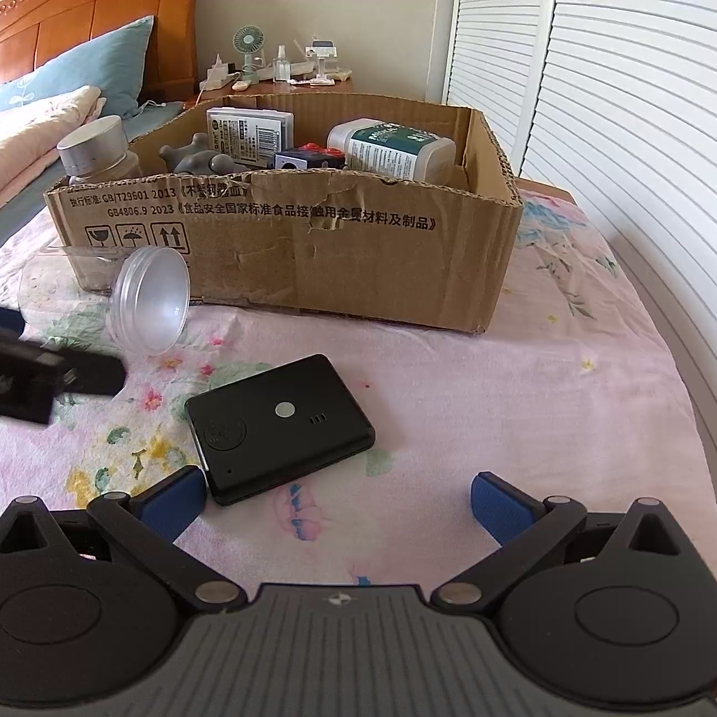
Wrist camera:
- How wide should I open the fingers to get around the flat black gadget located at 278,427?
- 66 mm
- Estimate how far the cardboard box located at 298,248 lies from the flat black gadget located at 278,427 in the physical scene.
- 82 mm
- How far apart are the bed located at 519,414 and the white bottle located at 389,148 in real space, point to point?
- 203 mm
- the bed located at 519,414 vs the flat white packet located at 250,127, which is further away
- the flat white packet
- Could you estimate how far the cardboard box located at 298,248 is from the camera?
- 181 mm
